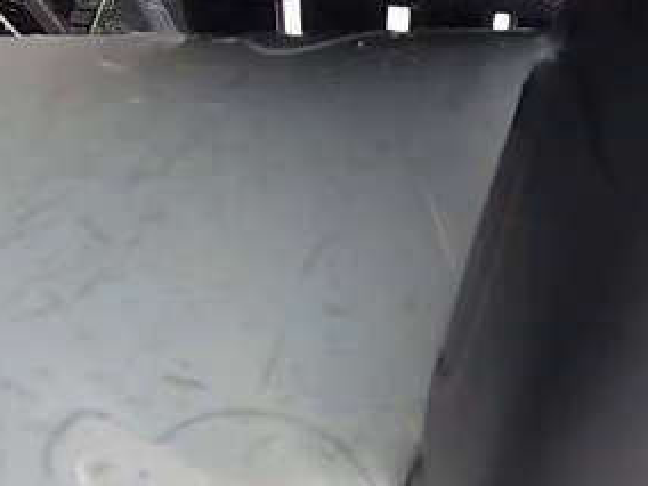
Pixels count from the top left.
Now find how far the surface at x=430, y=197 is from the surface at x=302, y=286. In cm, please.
1.9 cm
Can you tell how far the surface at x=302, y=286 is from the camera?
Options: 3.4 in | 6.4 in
3.4 in
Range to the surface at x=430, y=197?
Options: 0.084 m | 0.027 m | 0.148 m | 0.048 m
0.084 m
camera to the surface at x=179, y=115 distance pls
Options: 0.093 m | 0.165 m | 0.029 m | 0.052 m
0.093 m
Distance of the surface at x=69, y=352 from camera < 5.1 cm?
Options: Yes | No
No
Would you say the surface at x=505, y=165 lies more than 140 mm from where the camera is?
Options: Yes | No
No
